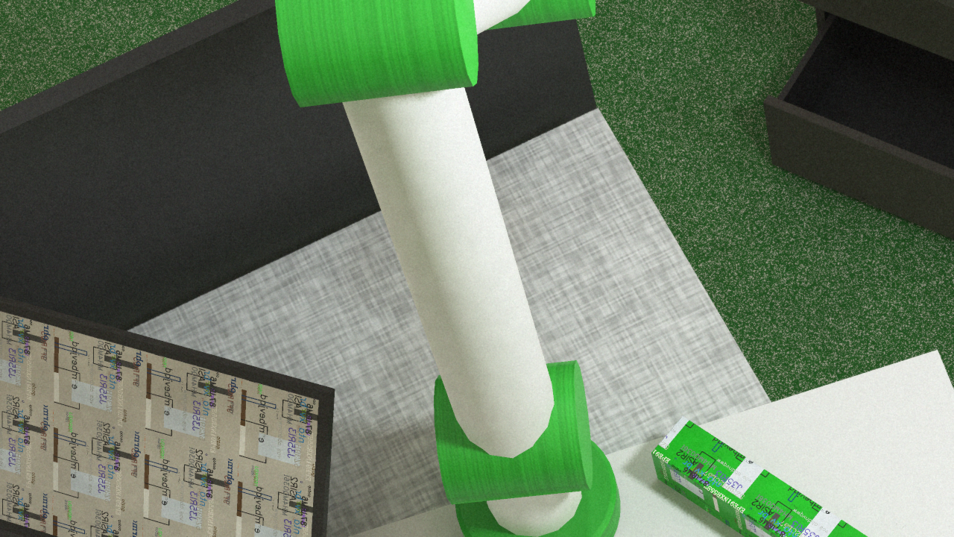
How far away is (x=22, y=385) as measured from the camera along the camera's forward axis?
227.7 centimetres

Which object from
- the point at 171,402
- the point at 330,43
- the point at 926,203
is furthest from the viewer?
the point at 926,203

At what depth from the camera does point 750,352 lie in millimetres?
3329

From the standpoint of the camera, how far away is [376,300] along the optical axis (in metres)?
2.41

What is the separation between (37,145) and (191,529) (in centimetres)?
32.1

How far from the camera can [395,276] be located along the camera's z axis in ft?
7.94

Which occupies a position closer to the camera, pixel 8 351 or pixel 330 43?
pixel 330 43

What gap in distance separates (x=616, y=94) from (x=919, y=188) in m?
0.43

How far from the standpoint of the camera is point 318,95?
171.5cm

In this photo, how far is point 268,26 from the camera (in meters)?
2.28

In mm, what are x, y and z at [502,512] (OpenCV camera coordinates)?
(20, 185, 2217)

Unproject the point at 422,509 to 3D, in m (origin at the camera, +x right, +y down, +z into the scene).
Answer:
(-0.043, 0.190, 2.308)

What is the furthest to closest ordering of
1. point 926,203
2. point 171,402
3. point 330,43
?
point 926,203 → point 171,402 → point 330,43

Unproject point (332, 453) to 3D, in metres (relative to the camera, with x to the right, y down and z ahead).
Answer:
(-0.116, 0.148, 2.347)

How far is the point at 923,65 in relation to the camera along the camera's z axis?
3.47 m

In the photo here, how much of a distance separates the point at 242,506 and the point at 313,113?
34.6 cm

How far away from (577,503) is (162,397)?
329mm

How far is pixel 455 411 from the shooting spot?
6.910 ft

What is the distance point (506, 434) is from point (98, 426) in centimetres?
35.7

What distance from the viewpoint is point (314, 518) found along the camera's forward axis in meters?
2.22

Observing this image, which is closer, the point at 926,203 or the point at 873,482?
the point at 873,482

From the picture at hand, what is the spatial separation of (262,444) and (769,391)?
119.8cm
